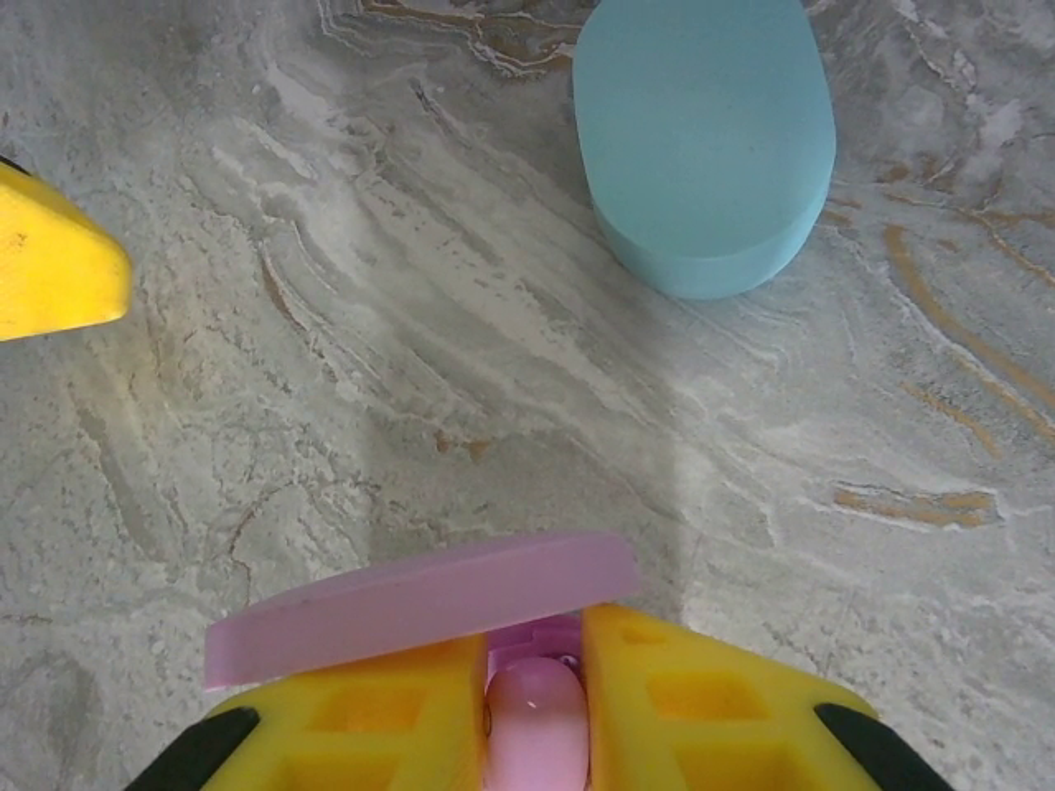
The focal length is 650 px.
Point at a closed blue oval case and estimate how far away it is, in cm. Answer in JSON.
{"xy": [708, 139], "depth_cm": 10.2}
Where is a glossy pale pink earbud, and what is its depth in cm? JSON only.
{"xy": [536, 732], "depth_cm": 8.1}
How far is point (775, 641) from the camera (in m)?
0.106
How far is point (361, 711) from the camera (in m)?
0.071
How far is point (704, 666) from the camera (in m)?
0.072
